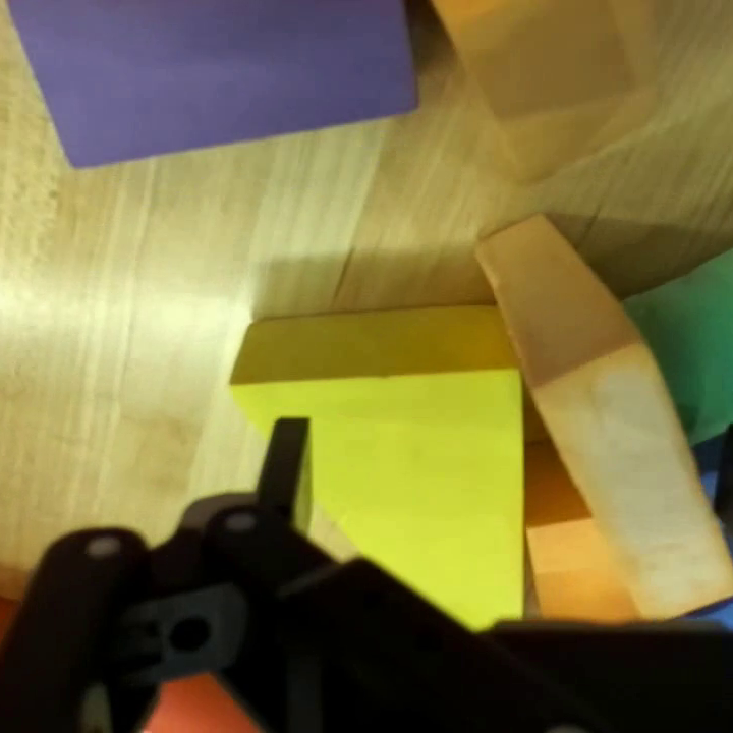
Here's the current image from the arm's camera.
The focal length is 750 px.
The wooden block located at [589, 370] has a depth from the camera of 5.4 inches.
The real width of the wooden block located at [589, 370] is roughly 0.9 inches.
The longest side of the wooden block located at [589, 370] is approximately 4.0 inches.
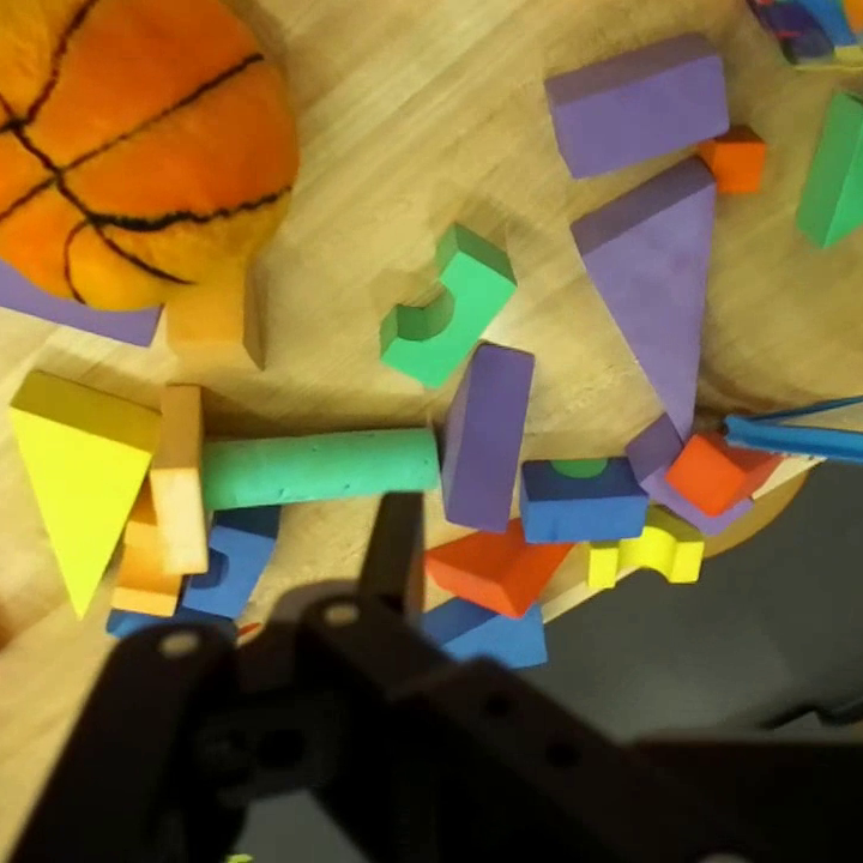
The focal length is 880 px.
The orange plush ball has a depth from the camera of 11.9 inches.
